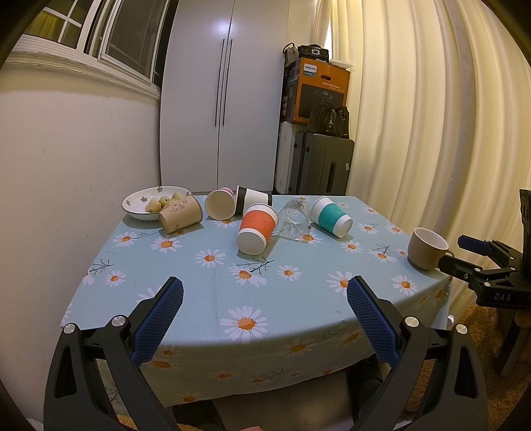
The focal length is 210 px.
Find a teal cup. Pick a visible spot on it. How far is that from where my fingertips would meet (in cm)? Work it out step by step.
Where the fingertips would meet: pixel (266, 275), depth: about 13.1 cm
Teal cup: pixel (331, 216), depth: about 46.3 cm
Forward = object depth - fingertip depth = 46.3 - 13.1 = 33.2 cm
Right of the fingertips: about 15.2 cm
Down from the fingertips: about -4.7 cm
Straight-line distance = sqrt(forward^2 + right^2 + down^2) = sqrt(33.2^2 + 15.2^2 + (-4.7)^2) = 36.8 cm
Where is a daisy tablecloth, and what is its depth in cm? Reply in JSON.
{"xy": [212, 285], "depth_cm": 30.2}
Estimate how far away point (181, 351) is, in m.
0.202
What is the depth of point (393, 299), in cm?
28.8
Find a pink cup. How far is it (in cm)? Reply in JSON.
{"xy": [220, 205], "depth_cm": 48.7}
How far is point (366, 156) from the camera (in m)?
1.267
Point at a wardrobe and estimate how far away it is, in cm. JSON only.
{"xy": [222, 99], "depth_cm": 142.6}
